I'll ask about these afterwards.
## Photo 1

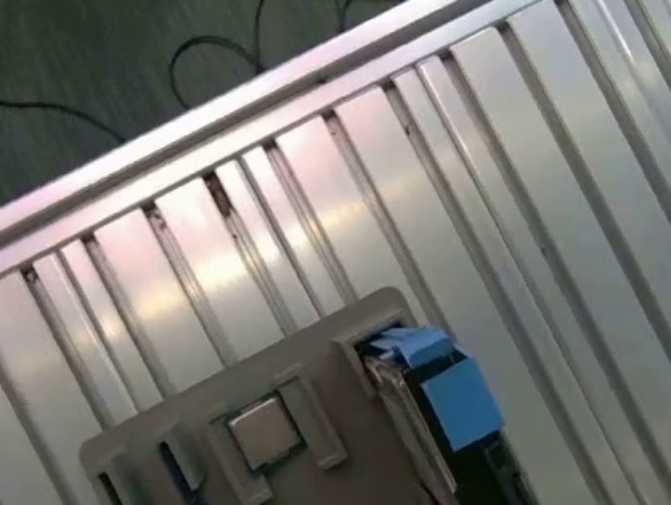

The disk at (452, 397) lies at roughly 0.215 metres from the camera.
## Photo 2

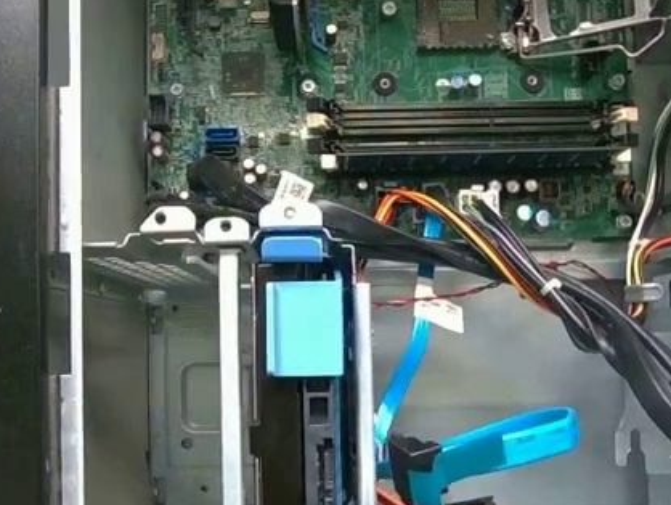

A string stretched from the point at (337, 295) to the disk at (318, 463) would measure 0.048 metres.
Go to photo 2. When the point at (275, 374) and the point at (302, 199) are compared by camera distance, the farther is the point at (302, 199).
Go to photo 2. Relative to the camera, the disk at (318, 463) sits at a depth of 0.175 metres.
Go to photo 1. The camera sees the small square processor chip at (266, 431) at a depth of 0.348 metres.
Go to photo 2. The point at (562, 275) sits 0.271 metres from the camera.
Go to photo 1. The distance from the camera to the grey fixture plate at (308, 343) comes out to 0.364 metres.
